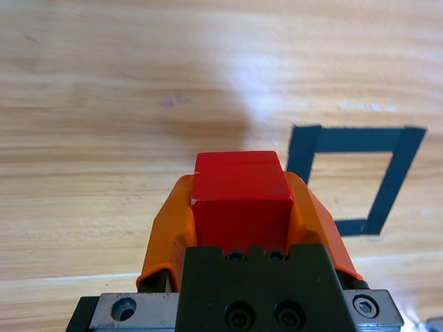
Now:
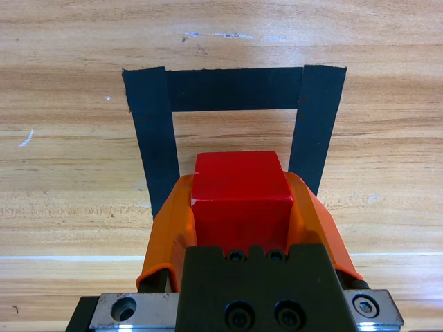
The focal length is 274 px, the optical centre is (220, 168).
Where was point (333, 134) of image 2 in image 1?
[410, 169]
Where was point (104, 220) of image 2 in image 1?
hidden
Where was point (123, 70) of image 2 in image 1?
[293, 126]
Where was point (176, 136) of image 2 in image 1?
[312, 170]
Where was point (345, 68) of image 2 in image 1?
[426, 128]
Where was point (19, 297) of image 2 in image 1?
hidden
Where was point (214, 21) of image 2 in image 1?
[360, 99]
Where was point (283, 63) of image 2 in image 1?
[392, 125]
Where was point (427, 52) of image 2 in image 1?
out of view
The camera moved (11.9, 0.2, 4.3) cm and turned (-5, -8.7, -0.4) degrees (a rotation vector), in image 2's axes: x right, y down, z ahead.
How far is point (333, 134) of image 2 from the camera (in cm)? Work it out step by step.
In image 1: (410, 169)
Lens distortion: small
Without the rotation = (410, 169) rotated by (5, 8.7, 0.4) degrees = (480, 145)
Shift in x = 480 - 333 = 147 px
Pixels from centre = 480 - 220 = 260 px
Depth = (focal length × move right - pixels from centre × move ahead) / shift = (274 × 11.9 - 260 × 4.3) / 147 = (3260.6 - 1118) / 147 = 2142.6 / 147 = 14.6 cm
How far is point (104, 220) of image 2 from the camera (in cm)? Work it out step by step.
In image 1: hidden, so can't triangulate
Depth by eye ≈ 17.7 cm
